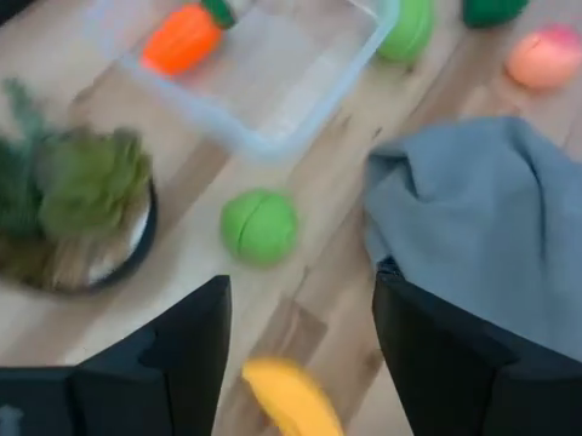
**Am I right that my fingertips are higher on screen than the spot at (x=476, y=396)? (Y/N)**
Y.

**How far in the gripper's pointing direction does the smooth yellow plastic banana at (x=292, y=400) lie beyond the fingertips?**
Still 81mm.

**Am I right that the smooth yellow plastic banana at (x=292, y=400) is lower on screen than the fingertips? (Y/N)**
Y.

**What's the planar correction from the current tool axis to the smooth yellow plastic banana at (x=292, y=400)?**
It's 7mm to the right and 119mm down.

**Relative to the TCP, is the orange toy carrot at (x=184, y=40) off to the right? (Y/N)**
N.

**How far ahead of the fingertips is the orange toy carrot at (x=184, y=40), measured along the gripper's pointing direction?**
The orange toy carrot at (x=184, y=40) is 227mm ahead.

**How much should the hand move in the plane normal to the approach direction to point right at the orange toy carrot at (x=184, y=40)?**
You'd move 70mm to the left and 83mm up.

